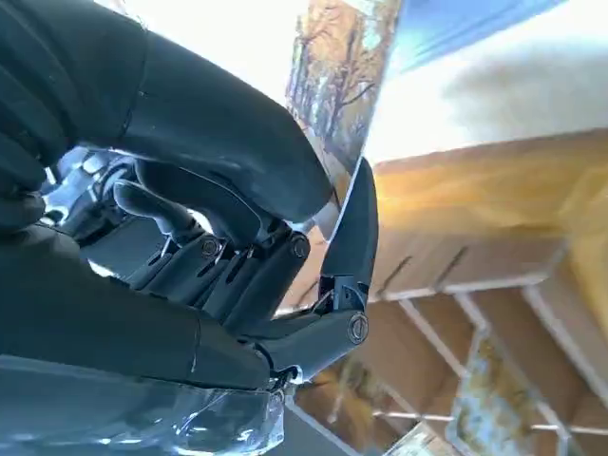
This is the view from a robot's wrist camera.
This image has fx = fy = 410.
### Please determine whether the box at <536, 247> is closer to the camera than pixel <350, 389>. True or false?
true

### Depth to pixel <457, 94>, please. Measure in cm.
19.0 cm

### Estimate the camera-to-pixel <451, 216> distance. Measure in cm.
17.1 cm

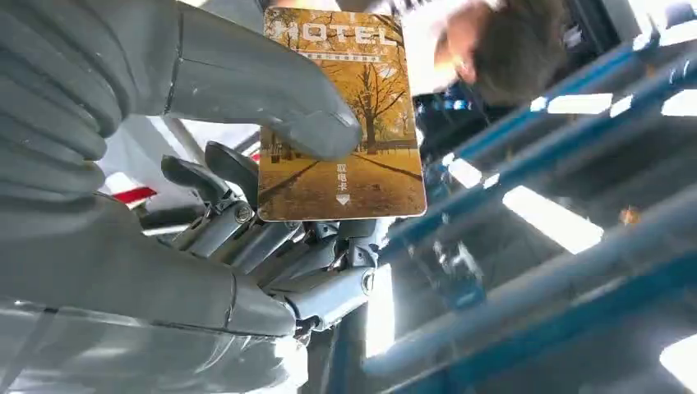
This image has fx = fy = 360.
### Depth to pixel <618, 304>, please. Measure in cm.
198.6 cm

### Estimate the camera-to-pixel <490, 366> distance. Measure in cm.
224.3 cm

